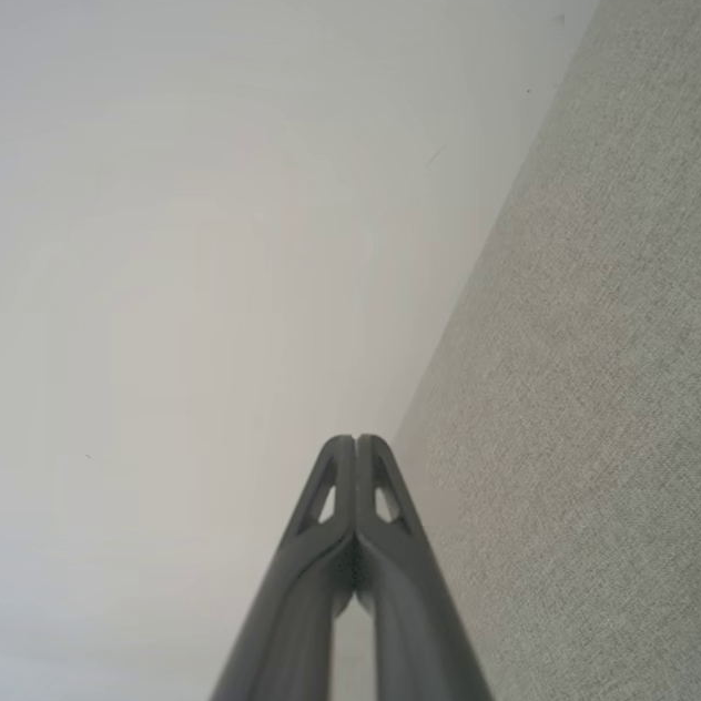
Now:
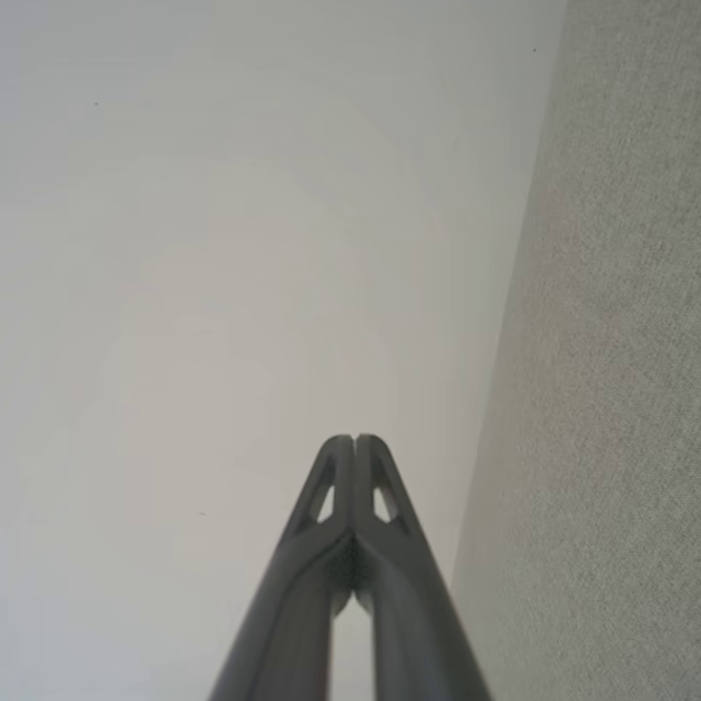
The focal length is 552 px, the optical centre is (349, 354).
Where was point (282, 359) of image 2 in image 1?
[216, 321]
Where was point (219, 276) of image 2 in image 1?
[172, 222]
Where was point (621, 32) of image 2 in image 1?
[625, 91]
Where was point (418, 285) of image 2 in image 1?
[368, 281]
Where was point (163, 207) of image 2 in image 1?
[132, 137]
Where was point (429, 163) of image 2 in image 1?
[407, 167]
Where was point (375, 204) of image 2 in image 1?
[346, 192]
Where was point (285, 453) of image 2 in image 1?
[196, 415]
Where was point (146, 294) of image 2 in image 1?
[91, 221]
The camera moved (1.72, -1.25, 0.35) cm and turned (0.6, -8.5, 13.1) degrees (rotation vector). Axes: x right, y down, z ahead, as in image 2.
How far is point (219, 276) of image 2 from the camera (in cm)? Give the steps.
In image 1: (172, 222)
Lens distortion: small
Corrected for the turn = (172, 222) rotated by (-0.6, 8.5, -13.1) degrees = (235, 266)
Disparity in x = 235 - 219 = 16 px
Pixels from centre = 235 - 349 = -114 px
Depth = (focal length · move right - pixels from centre · move ahead) / disparity = (552 · 1.72 - (-114) · 0.35) / 16 = (949.44 - (-39.9)) / 16 = 989.34 / 16 = 61.8 cm
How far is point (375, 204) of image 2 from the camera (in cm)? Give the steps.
In image 1: (346, 192)
Lens distortion: small
Corrected for the turn = (346, 192) rotated by (-0.6, 8.5, -13.1) degrees = (391, 193)
Disparity in x = 391 - 375 = 16 px
Pixels from centre = 391 - 349 = 42 px
Depth = (focal length · move right - pixels from centre · move ahead) / disparity = (552 · 1.72 - 42 · 0.35) / 16 = (949.44 - 14.7) / 16 = 934.74 / 16 = 58.4 cm
